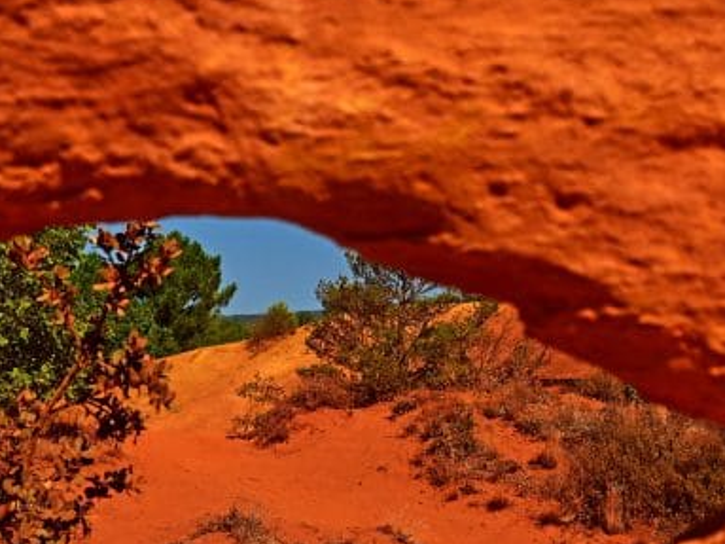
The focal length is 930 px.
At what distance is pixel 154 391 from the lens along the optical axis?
580 centimetres

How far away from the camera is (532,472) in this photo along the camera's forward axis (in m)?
11.4

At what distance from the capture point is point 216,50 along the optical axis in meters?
2.58

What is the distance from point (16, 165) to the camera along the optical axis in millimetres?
2685

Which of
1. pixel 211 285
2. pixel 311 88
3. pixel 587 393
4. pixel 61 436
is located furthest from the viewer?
pixel 211 285

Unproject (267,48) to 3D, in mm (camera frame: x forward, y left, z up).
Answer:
(2614, 262, 611)

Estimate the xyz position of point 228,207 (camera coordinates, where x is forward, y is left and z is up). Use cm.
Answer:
(282, 41, 19)

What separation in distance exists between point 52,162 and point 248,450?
11407 mm

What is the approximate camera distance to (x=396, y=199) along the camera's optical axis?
269 centimetres

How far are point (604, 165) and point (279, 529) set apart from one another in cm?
770

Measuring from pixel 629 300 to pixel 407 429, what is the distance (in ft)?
34.8

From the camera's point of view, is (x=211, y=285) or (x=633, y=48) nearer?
(x=633, y=48)

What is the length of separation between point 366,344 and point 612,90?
13325 mm

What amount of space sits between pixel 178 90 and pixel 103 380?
3.83 meters

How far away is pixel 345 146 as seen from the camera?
2.62m

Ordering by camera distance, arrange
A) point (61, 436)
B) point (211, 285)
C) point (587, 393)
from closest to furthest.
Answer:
point (61, 436), point (587, 393), point (211, 285)

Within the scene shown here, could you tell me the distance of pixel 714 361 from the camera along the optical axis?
2739 mm

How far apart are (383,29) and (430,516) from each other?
28.5ft

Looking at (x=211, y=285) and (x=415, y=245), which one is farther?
(x=211, y=285)

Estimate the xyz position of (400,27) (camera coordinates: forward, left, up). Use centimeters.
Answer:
(264, -10, 67)

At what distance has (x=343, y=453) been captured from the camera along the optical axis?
41.9 feet

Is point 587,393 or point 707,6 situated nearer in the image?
point 707,6

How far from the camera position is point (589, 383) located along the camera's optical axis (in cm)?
1396
